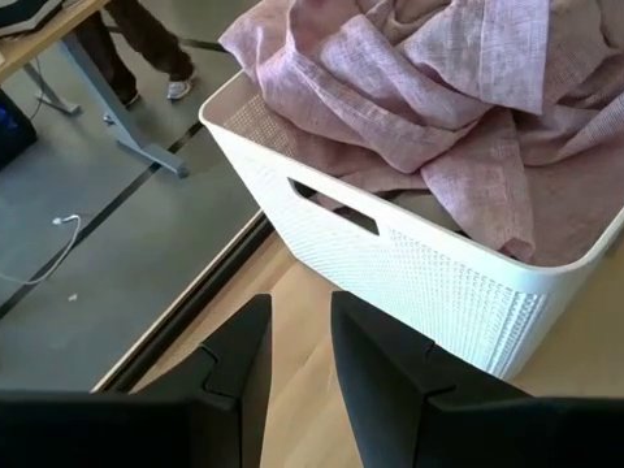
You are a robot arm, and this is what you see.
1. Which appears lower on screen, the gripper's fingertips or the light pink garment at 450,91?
The gripper's fingertips are lower in the picture.
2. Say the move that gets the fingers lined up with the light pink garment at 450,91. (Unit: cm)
11.0 cm to the right and 5.2 cm up should do it.
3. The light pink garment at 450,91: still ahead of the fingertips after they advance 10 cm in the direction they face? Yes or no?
Yes
